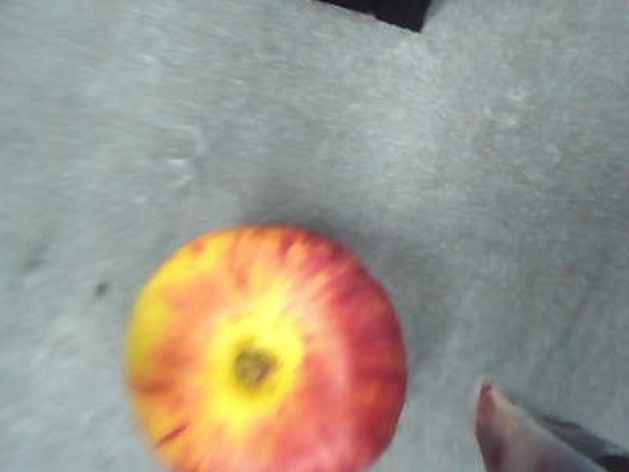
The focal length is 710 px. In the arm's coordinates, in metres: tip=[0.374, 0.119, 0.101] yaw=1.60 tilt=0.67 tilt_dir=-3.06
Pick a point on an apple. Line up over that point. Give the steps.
Apple: pixel (268, 365)
Where the gripper would land: (235, 411)
Gap right in the picture ≈ 0.007 m
Gap up in the picture ≈ 0.011 m
Picture right, in the arm's axes = (cos(yaw), sin(yaw)) = (cos(1.60), sin(1.60)) = (-0.029, 1.000)
Picture up, in the arm's axes = (-sin(yaw), cos(yaw)) = (-1.000, -0.029)
Move = gap right × picture right + gap up × picture up = 0.007 × (-0.029, 1.000) + 0.011 × (-1.000, -0.029) = (-0.011, 0.007) m
New position = tip + move = (0.374, 0.119) + (-0.011, 0.007) = (0.363, 0.126) m
Length of the move = √((-0.011)² + 0.007²) = 0.013 m
Lined up to begin with (within 0.02 m)? 0.013 < 0.02, so yes
